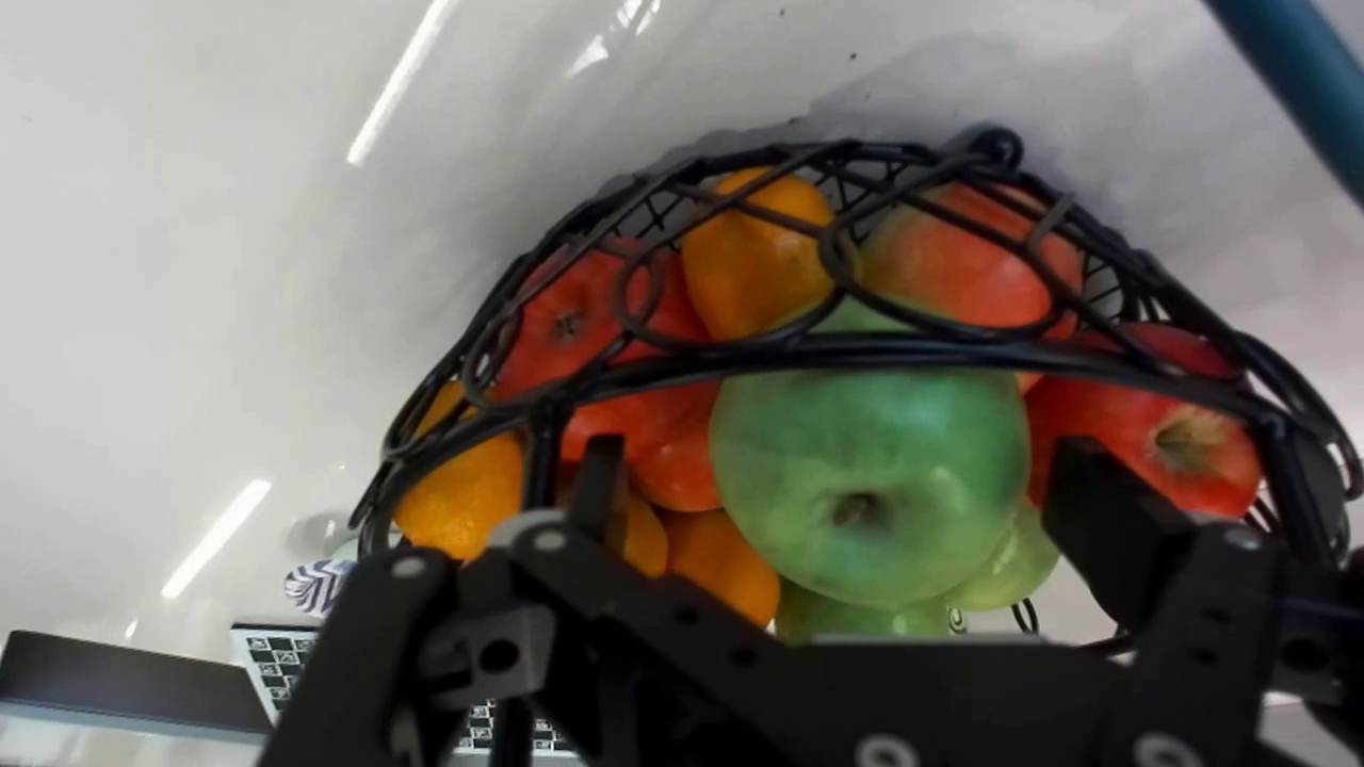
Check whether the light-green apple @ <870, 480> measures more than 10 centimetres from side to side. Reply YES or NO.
NO

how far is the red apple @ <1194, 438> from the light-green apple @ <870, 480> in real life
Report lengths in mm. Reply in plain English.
The light-green apple @ <870, 480> and the red apple @ <1194, 438> sit about 121 millimetres from each other.

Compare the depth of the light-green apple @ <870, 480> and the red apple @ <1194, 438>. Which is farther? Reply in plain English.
Of the pair the light-green apple @ <870, 480> and the red apple @ <1194, 438>, the one farther out is the red apple.

